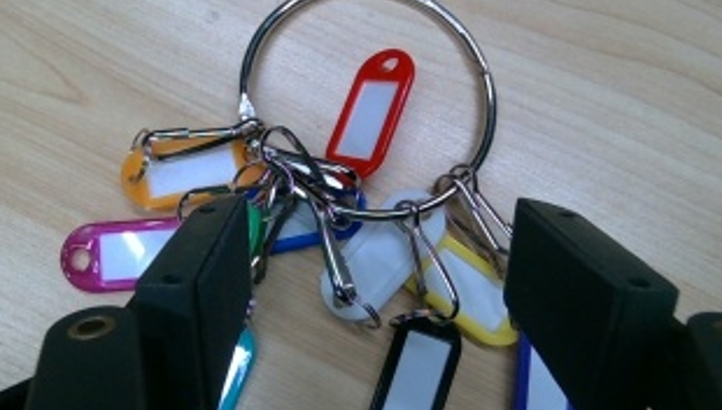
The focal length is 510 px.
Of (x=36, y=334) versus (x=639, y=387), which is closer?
(x=639, y=387)

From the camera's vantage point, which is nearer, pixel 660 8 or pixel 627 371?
pixel 627 371

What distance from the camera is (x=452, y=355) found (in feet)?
0.511

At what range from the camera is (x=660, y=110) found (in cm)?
18.3

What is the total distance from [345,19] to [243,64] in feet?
0.132

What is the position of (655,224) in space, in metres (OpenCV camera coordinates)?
(0.099, 0.007, 0.175)

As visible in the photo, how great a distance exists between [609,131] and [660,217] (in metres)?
0.034

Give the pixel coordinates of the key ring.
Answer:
[369, 89]

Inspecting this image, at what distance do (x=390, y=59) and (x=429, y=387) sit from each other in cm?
10.7

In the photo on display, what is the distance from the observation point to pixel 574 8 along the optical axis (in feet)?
0.617

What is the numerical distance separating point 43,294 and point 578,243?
153mm

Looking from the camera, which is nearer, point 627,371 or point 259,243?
point 627,371

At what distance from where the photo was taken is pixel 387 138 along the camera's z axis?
0.520ft

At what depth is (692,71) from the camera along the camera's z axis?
187 mm

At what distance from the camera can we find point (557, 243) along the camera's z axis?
8.7cm

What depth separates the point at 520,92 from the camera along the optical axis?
0.180m

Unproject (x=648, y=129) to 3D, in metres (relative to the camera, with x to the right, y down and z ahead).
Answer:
(0.100, -0.026, 0.181)

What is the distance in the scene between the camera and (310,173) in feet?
0.503
